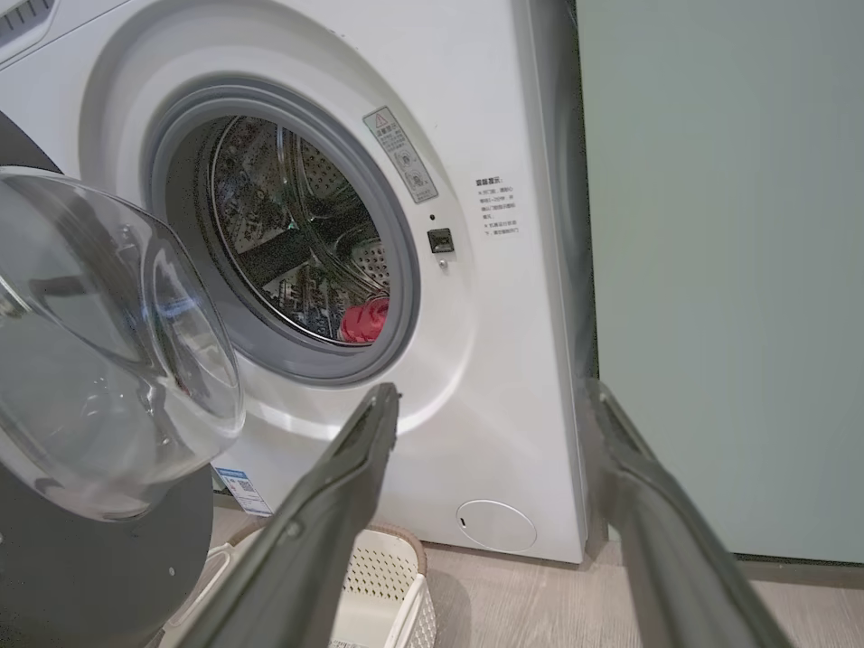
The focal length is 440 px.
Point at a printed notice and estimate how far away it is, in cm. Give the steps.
Location: (381, 122)
Endpoints: (374, 111), (429, 199)
Size in pixels = sqrt((429 - 374)**2 + (199 - 111)**2) = 104 px
Physical size ~ 8.4 cm
Distance from the camera = focal length * physical size / size in pixels = 440 * 8.4 / 104 = 35.5 cm
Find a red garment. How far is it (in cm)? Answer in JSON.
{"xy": [365, 316], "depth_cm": 62.8}
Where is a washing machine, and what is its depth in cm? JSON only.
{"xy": [342, 134], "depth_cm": 38.6}
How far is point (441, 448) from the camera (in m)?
0.54
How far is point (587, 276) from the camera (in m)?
0.41
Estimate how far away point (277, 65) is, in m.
0.37
